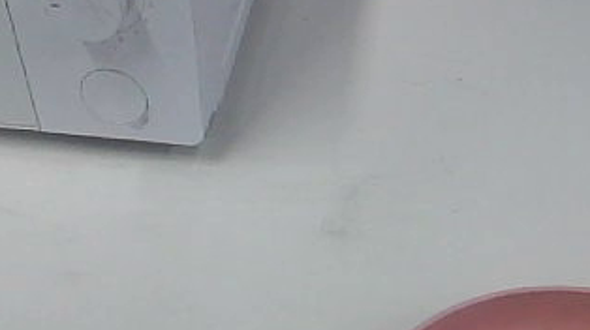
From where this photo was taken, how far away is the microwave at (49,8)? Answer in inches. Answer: 18.4 inches.
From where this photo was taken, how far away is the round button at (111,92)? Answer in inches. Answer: 19.7 inches.
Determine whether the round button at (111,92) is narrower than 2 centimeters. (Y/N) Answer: N.
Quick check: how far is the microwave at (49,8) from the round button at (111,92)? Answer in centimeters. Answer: 5.3 centimeters.
